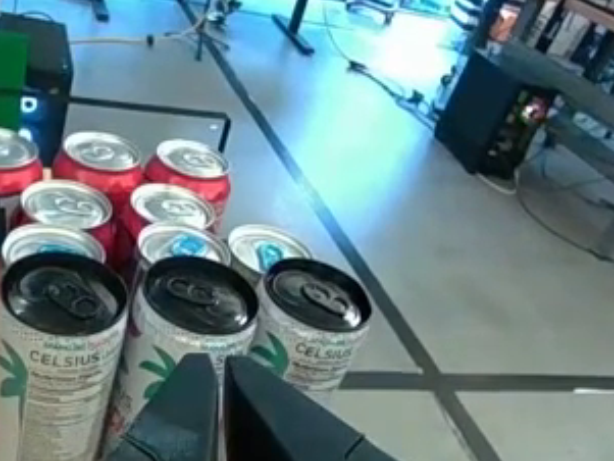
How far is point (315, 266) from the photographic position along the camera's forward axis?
343 mm

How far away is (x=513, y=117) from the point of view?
3.40m

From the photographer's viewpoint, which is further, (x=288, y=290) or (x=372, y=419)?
(x=372, y=419)

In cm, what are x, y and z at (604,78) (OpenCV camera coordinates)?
(147.5, -76.4, 379.9)

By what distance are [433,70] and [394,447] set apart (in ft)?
10.92

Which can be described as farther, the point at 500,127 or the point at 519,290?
the point at 500,127

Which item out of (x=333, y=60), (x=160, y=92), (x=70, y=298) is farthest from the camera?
(x=333, y=60)

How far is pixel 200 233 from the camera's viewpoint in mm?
378

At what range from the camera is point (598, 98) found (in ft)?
10.60

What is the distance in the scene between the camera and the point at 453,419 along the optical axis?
75.09 inches

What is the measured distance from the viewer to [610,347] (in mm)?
2517

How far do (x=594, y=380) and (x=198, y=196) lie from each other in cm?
216.6

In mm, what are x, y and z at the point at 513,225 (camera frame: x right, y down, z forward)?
(875, -16, 3155)

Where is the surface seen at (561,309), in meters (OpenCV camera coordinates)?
(0.910, 0.294, 2.652)

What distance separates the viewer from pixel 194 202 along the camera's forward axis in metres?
0.42

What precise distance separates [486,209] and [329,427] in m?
3.24

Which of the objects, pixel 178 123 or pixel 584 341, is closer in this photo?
pixel 584 341

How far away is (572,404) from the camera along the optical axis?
7.072 feet

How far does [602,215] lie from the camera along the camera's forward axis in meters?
3.55

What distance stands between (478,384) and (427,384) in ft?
0.59

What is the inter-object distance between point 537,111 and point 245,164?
1.44 m

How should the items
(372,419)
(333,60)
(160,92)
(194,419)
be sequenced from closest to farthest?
(194,419), (372,419), (160,92), (333,60)

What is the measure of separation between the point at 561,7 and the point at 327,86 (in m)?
1.23
